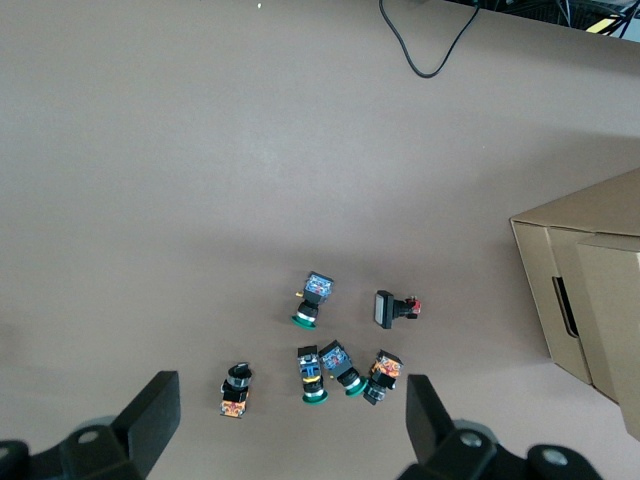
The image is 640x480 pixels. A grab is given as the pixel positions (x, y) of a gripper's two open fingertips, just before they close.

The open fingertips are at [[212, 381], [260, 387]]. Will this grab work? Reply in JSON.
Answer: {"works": true}

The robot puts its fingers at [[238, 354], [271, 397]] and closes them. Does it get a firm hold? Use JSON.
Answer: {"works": false, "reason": "slips"}

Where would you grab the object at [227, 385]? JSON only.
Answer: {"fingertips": [[216, 382], [255, 389]]}

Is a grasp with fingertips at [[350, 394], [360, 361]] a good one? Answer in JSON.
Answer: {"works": true}

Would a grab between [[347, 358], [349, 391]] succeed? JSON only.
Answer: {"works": false, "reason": "finger_hits_object"}

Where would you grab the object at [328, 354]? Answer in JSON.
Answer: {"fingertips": [[334, 384], [363, 365]]}

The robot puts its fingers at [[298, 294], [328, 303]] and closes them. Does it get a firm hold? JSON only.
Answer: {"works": true}

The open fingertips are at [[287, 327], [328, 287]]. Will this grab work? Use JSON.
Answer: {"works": false, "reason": "finger_hits_object"}

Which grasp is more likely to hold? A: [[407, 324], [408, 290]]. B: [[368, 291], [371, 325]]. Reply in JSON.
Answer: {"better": "A", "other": "slips"}

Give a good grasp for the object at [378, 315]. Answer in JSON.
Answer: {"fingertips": [[366, 314], [425, 310]]}

